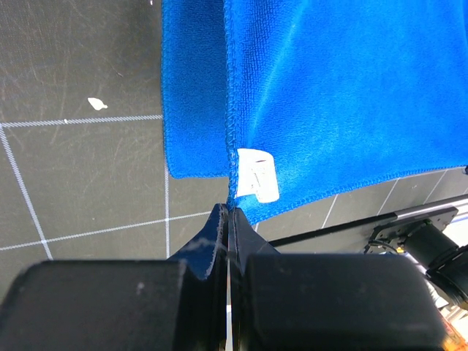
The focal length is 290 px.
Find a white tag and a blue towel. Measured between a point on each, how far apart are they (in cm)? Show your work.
White tag: at (257, 173), depth ≈ 14.4 cm
Blue towel: at (348, 89), depth ≈ 19.7 cm
Offset in the image plane ≈ 8.9 cm
Depth offset = 19.7 - 14.4 = 5.3 cm
Distance = √(offset in the image plane² + depth offset²) = √(8.9² + 5.3²) = 10.4 cm
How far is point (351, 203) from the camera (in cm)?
38.8
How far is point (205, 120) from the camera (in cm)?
21.9
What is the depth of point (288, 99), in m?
0.173
